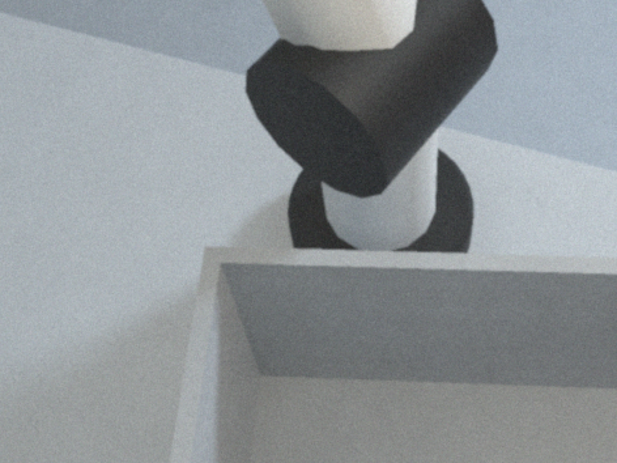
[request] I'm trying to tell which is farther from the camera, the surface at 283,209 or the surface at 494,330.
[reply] In terms of distance to the camera, between the surface at 283,209 and the surface at 494,330 the larger belongs to the surface at 283,209.
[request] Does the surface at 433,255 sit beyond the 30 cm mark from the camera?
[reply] yes
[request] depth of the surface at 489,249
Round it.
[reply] The surface at 489,249 appears at a camera distance of 72 cm.
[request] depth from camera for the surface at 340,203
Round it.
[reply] The range from the camera to the surface at 340,203 is 65 cm.
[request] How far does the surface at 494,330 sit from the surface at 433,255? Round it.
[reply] The direct distance between the surface at 433,255 and the surface at 494,330 works out to 9 cm.
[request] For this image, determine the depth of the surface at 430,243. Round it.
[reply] In this image, the depth of the surface at 430,243 is roughly 69 cm.
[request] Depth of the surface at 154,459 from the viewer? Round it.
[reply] The surface at 154,459 is at a depth of 66 cm.
